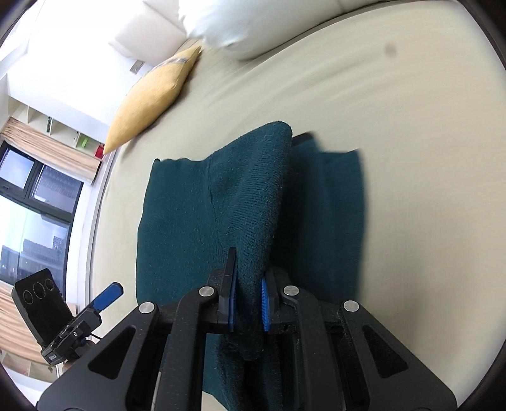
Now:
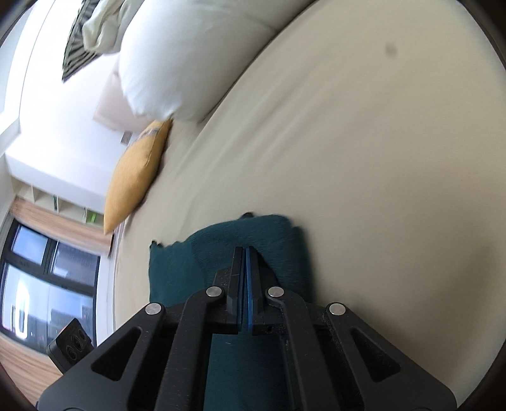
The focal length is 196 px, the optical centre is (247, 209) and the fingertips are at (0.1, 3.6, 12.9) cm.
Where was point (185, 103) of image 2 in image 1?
[249, 38]
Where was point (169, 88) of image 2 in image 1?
[241, 20]
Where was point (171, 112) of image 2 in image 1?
[232, 41]
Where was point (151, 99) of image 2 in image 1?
[218, 24]
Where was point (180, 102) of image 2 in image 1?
[245, 36]
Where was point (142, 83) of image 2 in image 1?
[214, 8]
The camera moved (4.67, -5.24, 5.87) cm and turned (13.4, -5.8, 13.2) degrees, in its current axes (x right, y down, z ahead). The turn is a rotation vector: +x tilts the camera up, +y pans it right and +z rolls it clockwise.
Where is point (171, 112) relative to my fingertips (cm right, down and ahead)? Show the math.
In image 1: (232, 41)
Lens distortion: too large to triangulate
Depth ≈ 23.4 cm
Right of the camera ≈ -10.7 cm
Down from the camera ≈ -13.7 cm
Offset = (right, down, depth) - fingertips = (-10.7, -13.7, 23.4) - (0.1, 3.6, 12.9) = (-10.8, -17.3, 10.5) cm
Would the fingertips close on that exact spot? no
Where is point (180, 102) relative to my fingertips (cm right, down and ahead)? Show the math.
In image 1: (245, 36)
Lens distortion: too large to triangulate
Depth ≈ 22.7 cm
Right of the camera ≈ -9.2 cm
Down from the camera ≈ -14.6 cm
Offset = (right, down, depth) - fingertips = (-9.2, -14.6, 22.7) - (0.1, 3.6, 12.9) = (-9.3, -18.2, 9.8) cm
Would the fingertips close on that exact spot? no
